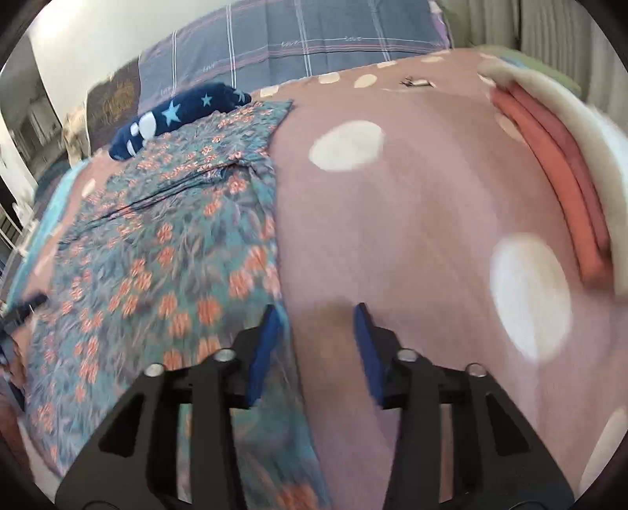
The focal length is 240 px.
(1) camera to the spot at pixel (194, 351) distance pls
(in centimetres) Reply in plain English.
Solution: Maybe 12.1 centimetres.
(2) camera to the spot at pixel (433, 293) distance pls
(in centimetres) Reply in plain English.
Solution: Maybe 10.7 centimetres.
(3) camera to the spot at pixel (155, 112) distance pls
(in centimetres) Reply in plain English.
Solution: Maybe 38.6 centimetres.
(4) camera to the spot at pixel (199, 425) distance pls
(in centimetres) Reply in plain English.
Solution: Maybe 4.4 centimetres.
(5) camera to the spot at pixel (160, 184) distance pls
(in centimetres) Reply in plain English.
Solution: Maybe 24.7 centimetres.
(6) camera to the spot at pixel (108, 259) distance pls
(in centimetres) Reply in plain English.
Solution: Maybe 17.7 centimetres.
